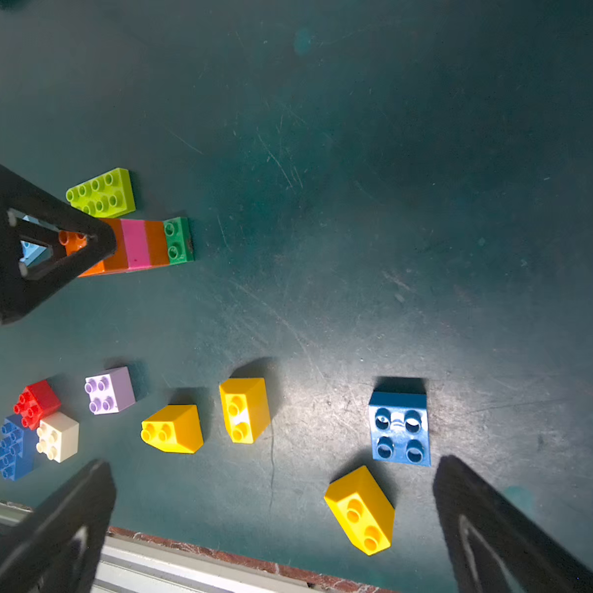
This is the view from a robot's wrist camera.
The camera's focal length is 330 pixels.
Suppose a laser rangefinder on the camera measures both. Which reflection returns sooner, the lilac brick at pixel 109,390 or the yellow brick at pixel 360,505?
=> the yellow brick
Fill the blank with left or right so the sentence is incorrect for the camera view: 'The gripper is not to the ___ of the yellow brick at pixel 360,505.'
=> left
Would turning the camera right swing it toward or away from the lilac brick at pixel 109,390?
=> away from
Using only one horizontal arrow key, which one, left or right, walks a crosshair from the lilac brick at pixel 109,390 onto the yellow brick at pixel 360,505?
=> right
